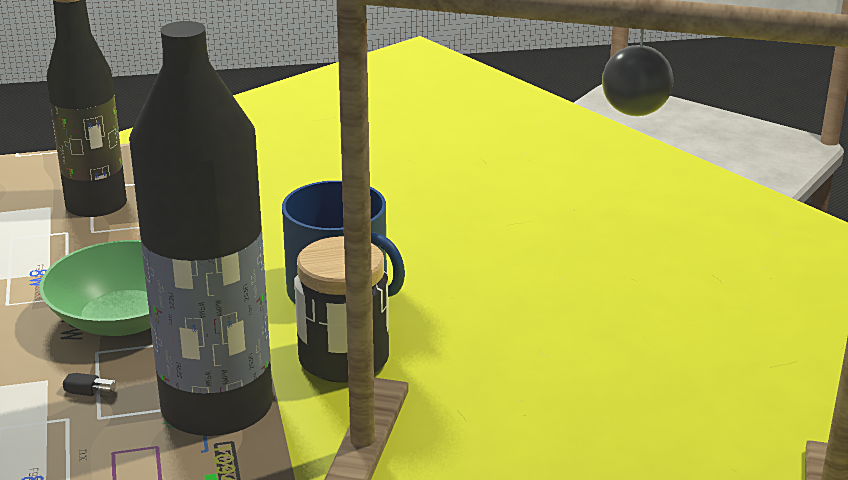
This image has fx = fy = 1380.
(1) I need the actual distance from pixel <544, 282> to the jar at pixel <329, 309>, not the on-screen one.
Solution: 25 cm
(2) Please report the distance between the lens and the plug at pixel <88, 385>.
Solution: 109 cm
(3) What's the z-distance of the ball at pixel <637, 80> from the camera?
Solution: 82 cm
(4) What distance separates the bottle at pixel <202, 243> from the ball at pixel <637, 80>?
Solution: 33 cm
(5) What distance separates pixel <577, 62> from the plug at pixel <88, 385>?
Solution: 270 cm
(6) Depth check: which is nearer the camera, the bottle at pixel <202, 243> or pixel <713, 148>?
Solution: The bottle at pixel <202, 243>
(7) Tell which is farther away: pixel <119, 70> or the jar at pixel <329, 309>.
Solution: Pixel <119, 70>
